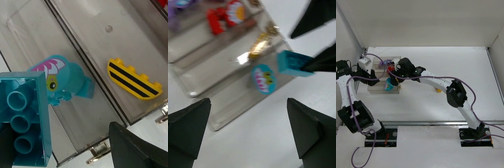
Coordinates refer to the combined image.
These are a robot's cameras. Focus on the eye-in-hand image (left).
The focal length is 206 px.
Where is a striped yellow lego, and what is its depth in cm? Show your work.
Pixel: (135, 81)
Edge pixels: (107, 65), (157, 96)
Size in pixels = √((157 − 107)² + (96 − 65)²) = 59 px
True size ≈ 6.0 cm
Distance = focal length × true size ÷ size in pixels = 206 × 6.0 ÷ 59 = 20.9 cm
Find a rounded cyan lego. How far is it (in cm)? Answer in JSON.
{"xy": [61, 81], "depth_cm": 20.1}
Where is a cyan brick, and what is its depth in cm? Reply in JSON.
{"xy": [23, 119], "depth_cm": 13.7}
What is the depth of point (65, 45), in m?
0.272
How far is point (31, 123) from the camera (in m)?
0.132
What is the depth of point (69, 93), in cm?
21.6
